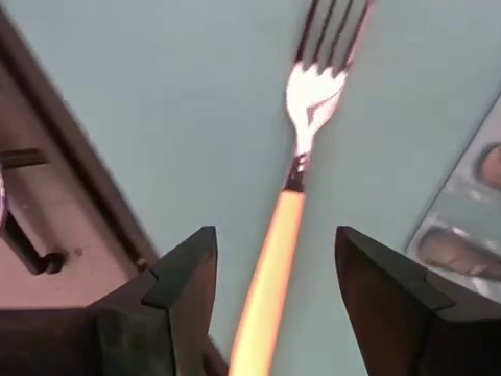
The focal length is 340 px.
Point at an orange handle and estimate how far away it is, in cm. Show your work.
Location: (255, 339)
Endpoints: (251, 281), (286, 288)
Size in pixels = sqrt((286 - 251)^2 + (288 - 281)^2) = 36 px
Real size ≈ 1.7 cm
Distance = focal length * real size / size in pixels = 340 * 1.7 / 36 = 16.1 cm
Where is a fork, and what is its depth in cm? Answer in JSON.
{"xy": [315, 84], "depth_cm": 14.6}
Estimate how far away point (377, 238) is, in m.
0.168
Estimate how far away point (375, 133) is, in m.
0.154
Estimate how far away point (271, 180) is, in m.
0.157
